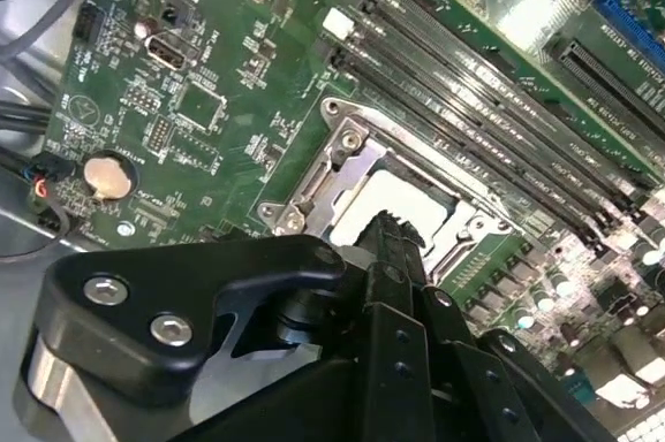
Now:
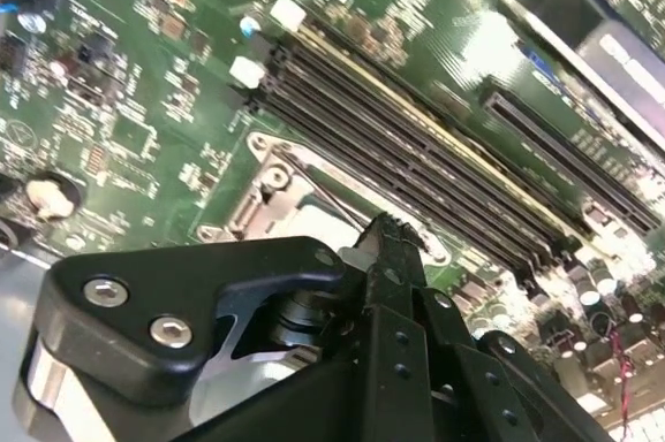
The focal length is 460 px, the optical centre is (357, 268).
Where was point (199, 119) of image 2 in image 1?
[273, 85]
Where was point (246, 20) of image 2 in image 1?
out of view
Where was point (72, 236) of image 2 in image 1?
[122, 222]
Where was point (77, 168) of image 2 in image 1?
[139, 145]
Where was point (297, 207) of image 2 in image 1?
[369, 173]
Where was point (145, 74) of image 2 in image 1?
[222, 39]
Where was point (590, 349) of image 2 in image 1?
[652, 313]
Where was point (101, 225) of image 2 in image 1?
[156, 208]
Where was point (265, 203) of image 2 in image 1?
[336, 170]
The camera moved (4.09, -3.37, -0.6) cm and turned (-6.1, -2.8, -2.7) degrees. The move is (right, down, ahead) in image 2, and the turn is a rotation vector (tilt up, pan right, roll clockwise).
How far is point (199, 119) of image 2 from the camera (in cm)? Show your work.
In image 1: (273, 85)
Lens distortion: small
With the camera's turn undone = (273, 85) rotated by (6.1, 2.8, 2.7) degrees = (303, 24)
Disparity in x = 303 − 199 = 104 px
Pixels from centre = 303 − 357 = -54 px
Depth = (focal length × move right − pixels from centre × move ahead) ÷ disparity = (460 × 4.09 − (-54) × (-0.6)) ÷ 104 = (1881.4 − 32.4) ÷ 104 = 1849 ÷ 104 = 17.8 cm
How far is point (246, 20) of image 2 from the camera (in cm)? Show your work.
In image 1: out of view, so can't triangulate
Depth ≈ 14.8 cm
